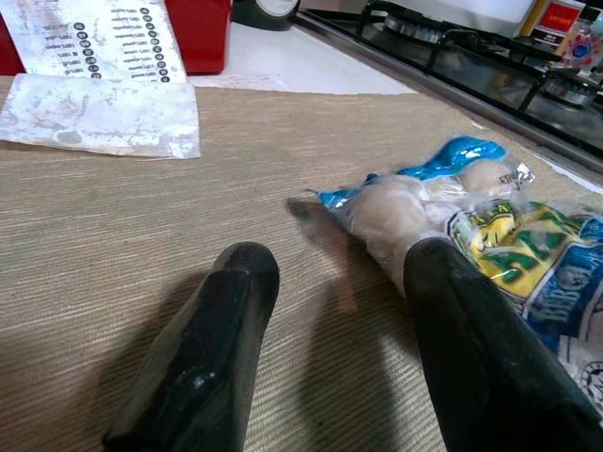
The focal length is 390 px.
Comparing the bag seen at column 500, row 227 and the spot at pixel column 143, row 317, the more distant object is the bag seen at column 500, row 227.
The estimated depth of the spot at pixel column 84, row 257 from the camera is 4.6 inches.
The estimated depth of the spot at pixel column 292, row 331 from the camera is 4.4 inches.
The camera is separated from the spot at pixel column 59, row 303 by 4.1 inches.
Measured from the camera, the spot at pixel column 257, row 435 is 3.5 inches away.
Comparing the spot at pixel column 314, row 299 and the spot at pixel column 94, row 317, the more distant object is the spot at pixel column 314, row 299.
